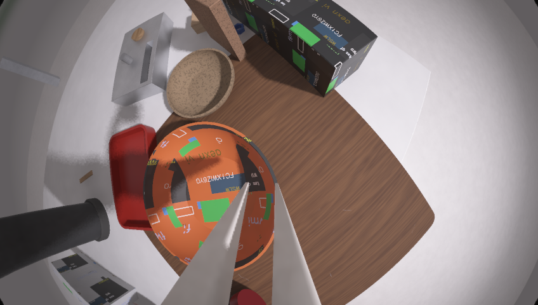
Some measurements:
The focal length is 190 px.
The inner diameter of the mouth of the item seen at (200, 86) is 0.093m.
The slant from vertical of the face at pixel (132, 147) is 90°.
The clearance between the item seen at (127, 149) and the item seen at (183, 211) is 0.022m.
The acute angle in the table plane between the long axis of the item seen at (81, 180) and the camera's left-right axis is 20°.
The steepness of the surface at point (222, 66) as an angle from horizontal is 38°.
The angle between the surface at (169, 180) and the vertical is 40°.
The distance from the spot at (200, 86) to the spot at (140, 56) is 0.125m.
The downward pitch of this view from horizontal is 82°.
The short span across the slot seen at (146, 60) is 0.016m.
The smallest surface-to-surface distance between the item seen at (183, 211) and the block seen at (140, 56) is 0.098m.
